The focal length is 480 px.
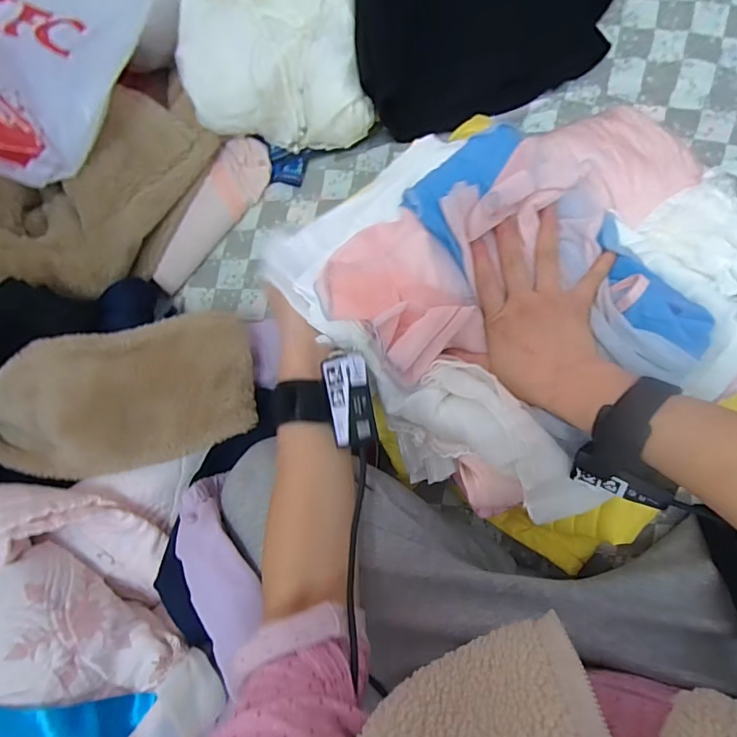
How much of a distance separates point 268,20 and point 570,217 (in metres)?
0.411

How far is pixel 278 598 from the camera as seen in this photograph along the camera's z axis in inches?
13.08

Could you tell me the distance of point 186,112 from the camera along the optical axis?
588 millimetres

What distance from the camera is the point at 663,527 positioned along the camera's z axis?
49.0 cm

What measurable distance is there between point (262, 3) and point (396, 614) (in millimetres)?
648

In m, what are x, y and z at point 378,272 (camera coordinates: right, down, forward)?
(0.009, -0.075, 0.399)

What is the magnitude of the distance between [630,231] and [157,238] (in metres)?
0.507

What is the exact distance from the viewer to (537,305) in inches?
15.06

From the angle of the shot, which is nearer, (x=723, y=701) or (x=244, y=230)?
(x=723, y=701)

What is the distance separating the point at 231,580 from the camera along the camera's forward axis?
1.300ft

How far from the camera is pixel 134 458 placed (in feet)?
1.492

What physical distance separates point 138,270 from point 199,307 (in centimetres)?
8.0

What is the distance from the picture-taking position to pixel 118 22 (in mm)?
525

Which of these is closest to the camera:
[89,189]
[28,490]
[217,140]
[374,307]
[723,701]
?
[723,701]

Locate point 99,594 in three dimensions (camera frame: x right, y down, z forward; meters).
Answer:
(-0.242, 0.205, 0.416)

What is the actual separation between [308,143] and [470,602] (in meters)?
0.544

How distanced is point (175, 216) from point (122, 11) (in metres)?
0.190

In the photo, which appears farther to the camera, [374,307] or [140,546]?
[140,546]

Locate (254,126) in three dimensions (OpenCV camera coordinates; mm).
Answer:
(-132, -277, 599)

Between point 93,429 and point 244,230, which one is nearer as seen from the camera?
point 93,429

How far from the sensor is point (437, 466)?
0.426 m

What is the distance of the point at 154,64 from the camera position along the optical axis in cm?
63.7

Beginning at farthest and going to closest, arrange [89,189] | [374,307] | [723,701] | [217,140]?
1. [217,140]
2. [89,189]
3. [374,307]
4. [723,701]
